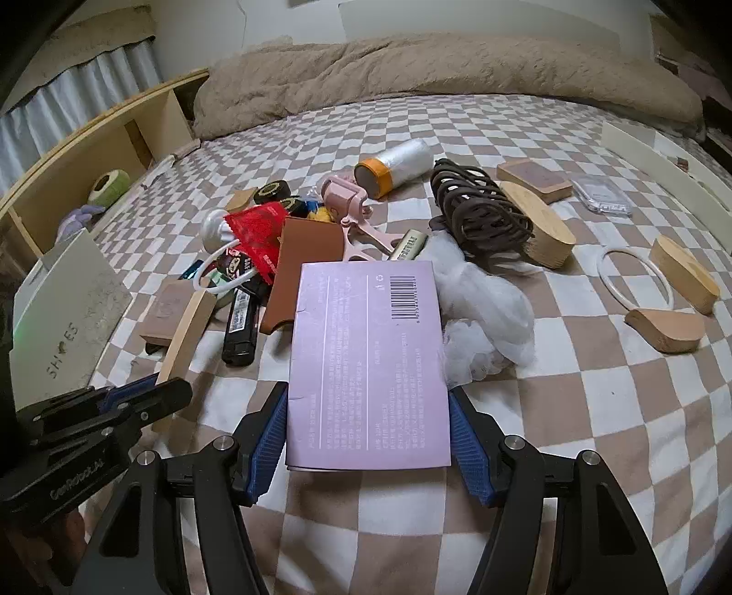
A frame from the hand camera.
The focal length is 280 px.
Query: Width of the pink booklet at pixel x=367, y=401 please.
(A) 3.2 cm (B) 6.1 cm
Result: B
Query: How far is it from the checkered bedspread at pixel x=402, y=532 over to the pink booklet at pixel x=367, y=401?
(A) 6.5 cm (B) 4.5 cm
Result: A
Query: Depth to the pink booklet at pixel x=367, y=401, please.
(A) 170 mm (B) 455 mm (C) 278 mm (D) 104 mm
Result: D
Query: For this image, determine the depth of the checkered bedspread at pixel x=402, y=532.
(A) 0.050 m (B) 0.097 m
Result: B
